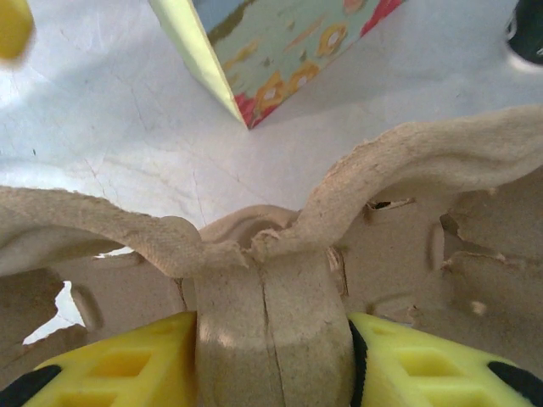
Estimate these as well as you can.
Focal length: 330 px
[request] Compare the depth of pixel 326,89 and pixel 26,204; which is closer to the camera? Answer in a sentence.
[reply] Pixel 26,204 is closest.
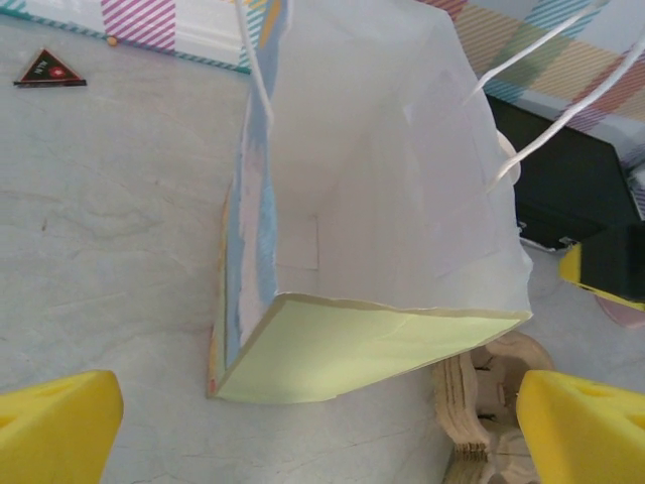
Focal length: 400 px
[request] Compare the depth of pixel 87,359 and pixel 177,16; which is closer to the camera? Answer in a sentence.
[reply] Pixel 87,359 is closest.
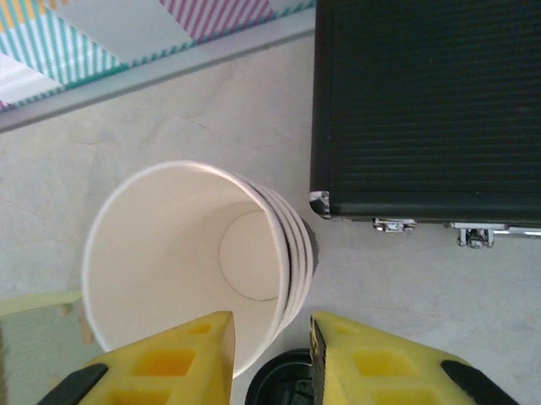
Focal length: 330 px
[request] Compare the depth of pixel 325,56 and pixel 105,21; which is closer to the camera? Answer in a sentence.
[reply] Pixel 325,56 is closest.
